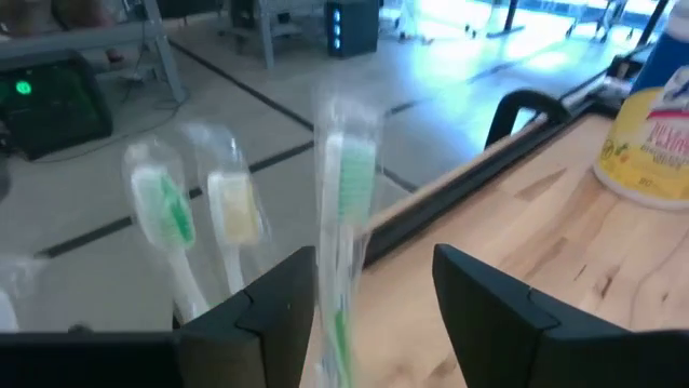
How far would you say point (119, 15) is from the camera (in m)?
2.56

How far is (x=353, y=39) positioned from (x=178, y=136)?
6.769 feet

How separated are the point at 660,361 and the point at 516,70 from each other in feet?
12.48

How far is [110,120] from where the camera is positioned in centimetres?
245.5

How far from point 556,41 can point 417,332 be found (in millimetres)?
4792

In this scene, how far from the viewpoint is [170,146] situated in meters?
2.29

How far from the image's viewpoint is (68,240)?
161.2cm

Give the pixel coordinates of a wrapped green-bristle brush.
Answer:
(345, 205)

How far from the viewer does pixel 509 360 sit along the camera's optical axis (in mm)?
67

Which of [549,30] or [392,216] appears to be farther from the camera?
[549,30]

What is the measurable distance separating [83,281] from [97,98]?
57.40 inches

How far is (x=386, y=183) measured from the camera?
188.7 centimetres

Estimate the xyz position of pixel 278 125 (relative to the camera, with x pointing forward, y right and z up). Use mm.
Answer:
(2476, -468, 479)

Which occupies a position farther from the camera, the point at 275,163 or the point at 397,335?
the point at 275,163

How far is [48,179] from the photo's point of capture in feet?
6.58

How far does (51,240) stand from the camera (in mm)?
1613

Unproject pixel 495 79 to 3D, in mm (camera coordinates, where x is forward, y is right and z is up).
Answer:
(3131, 1356, 1029)

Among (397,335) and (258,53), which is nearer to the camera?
(397,335)
